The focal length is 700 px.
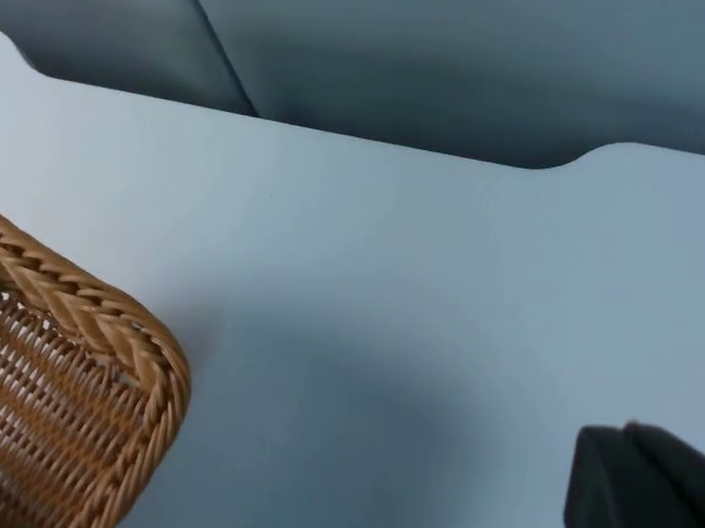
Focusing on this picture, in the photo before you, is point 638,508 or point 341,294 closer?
point 638,508

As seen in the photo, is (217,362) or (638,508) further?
(217,362)

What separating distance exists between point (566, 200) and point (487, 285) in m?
0.075

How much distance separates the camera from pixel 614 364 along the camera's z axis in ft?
1.361

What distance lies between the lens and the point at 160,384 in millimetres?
350

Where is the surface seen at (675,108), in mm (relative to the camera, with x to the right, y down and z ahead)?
(204, -98, 451)

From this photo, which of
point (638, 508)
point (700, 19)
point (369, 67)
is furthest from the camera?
point (369, 67)

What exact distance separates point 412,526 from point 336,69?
0.311 metres

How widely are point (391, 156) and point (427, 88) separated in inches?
2.72

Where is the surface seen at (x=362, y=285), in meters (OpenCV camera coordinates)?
(0.006, 0.014, 0.442)

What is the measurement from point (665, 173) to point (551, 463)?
0.193 metres

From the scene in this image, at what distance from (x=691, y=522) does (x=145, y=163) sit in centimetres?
44.3

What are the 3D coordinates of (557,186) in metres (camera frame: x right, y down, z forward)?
(0.129, -0.049, 0.448)

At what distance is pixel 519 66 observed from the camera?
0.451 meters

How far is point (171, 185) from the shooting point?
473 mm

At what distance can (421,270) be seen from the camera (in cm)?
44.1

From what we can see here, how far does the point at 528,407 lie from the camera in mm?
413

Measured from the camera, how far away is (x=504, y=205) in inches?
17.62

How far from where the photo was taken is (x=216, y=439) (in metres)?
0.425

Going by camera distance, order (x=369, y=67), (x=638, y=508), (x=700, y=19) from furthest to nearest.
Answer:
(x=369, y=67) → (x=700, y=19) → (x=638, y=508)

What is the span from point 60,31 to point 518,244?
0.386m

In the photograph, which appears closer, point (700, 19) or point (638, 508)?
point (638, 508)

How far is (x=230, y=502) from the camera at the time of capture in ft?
1.360
